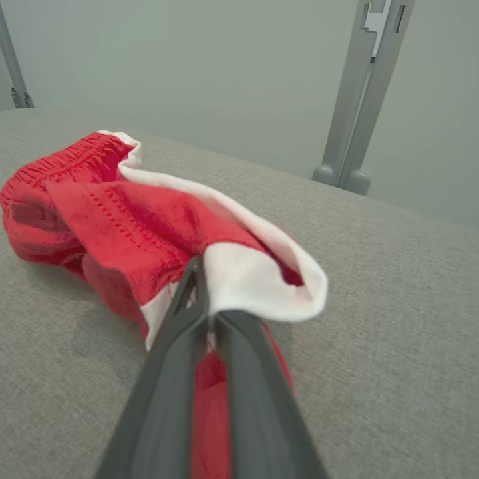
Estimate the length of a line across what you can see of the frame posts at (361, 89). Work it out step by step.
Actual size ≈ 7.3 cm
Endpoints: (340, 84), (384, 96)
Size in the image = √((384 - 340)² + (96 - 84)²) = 46 px
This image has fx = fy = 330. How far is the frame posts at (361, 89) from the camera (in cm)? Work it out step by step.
Depth = focal length × actual size / size in the image = 330 × 7.3 / 46 = 52.4 cm
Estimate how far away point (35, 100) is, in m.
1.06
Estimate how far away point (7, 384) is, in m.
0.17
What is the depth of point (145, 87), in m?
0.78
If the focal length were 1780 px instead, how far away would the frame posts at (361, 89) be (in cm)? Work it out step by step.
Depth = focal length × actual size / size in the image = 1780 × 7.3 / 46 = 282.5 cm
